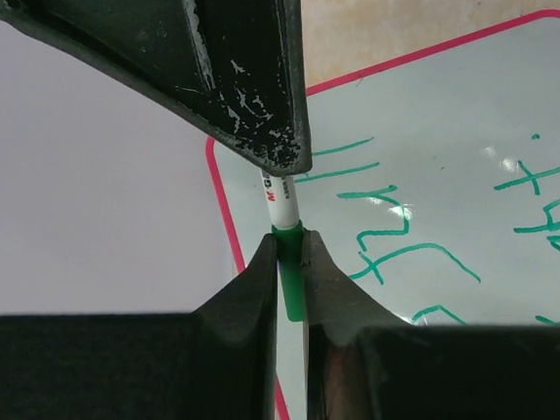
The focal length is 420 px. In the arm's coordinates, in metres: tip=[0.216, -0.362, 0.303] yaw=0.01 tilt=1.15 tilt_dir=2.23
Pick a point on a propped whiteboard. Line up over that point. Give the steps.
Propped whiteboard: at (496, 209)
Where the gripper would land: (540, 206)
Error right in the image ≈ -0.019 m
Error up in the image ≈ -0.002 m
Image right, in the arm's axes = (cos(yaw), sin(yaw)) = (cos(0.01), sin(0.01)) = (1.000, 0.010)
Image up, in the arm's axes = (-sin(yaw), cos(yaw)) = (-0.010, 1.000)
Move = error right × image right + error up × image up = -0.019 × (1.000, 0.010) + (-0.002) × (-0.010, 1.000) = (-0.019, -0.002) m
Target = tip + move = (0.216, -0.362) + (-0.019, -0.002) = (0.197, -0.364) m
Length of the move = √((-0.019)² + (-0.002)²) = 0.019 m
Already lined up (within 0.02 m)? 0.019 < 0.02, so yes
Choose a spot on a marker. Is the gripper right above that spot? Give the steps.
Marker: at (278, 186)
Where the gripper would land: (540, 206)
Error right in the image ≈ 0.009 m, after correcting for the viewing angle (in raw pixels, the point is left of the landing spot)
Error up in the image ≈ 0.020 m
Image right, in the arm's axes = (cos(yaw), sin(yaw)) = (cos(0.01), sin(0.01)) = (1.000, 0.010)
Image up, in the arm's axes = (-sin(yaw), cos(yaw)) = (-0.010, 1.000)
Move = error right × image right + error up × image up = 0.009 × (1.000, 0.010) + 0.020 × (-0.010, 1.000) = (0.009, 0.020) m
Target = tip + move = (0.216, -0.362) + (0.009, 0.020) = (0.225, -0.342) m
Length of the move = √(0.009² + 0.020²) = 0.022 m
Lined up (within 0.02 m)? 0.022 ≥ 0.02, so no
